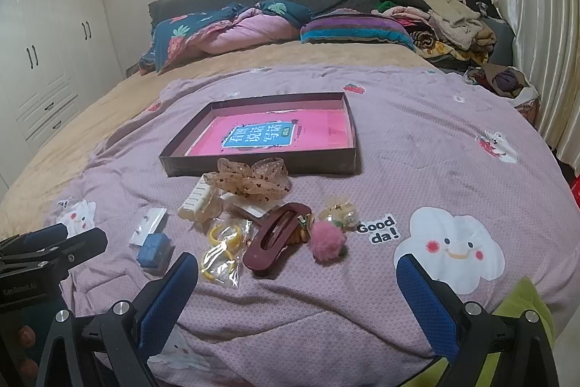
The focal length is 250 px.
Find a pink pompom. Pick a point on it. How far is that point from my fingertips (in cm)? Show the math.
Where the fingertips would meet: pixel (299, 255), depth ≈ 12.9 cm
Pink pompom: pixel (327, 242), depth ≈ 23.1 cm
Ahead = object depth − fingertip depth = 23.1 − 12.9 = 10.2 cm
Right of the fingertips ≈ 2.8 cm
Down from the fingertips ≈ 1.5 cm
Total distance = √(ahead² + right² + down²) = √(10.2² + 2.8² + 1.5²) = 10.7 cm
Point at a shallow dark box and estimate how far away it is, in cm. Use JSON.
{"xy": [340, 161], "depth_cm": 31.9}
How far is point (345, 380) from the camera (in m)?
0.19
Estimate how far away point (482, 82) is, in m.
1.12
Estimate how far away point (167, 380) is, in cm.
21.2
